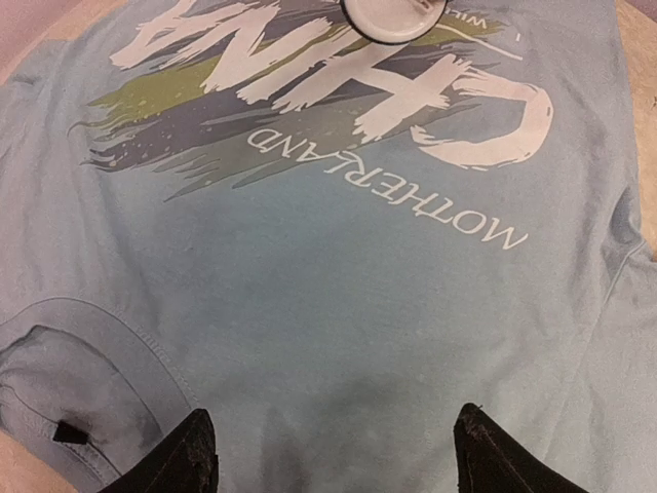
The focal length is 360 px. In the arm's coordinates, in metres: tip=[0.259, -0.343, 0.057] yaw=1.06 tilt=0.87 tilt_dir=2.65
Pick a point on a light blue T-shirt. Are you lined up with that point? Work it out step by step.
Light blue T-shirt: at (281, 223)
Where the gripper would land if it went straight down: (336, 418)
Gap right in the picture: about -0.024 m
Gap up in the picture: about 0.088 m
Picture right, in the arm's axes = (cos(yaw), sin(yaw)) = (cos(1.06), sin(1.06)) = (0.489, 0.872)
Picture up, in the arm's axes = (-sin(yaw), cos(yaw)) = (-0.872, 0.489)
Move = gap right * picture right + gap up * picture up = -0.024 * (0.489, 0.872) + 0.088 * (-0.872, 0.489) = (-0.088, 0.022) m
Target = tip + move = (0.259, -0.343) + (-0.088, 0.022) = (0.171, -0.321) m
Distance to move = sqrt((-0.088)^2 + 0.022^2) = 0.091 m
Lined up (within 0.02 m)? 0.091 >= 0.02, so no
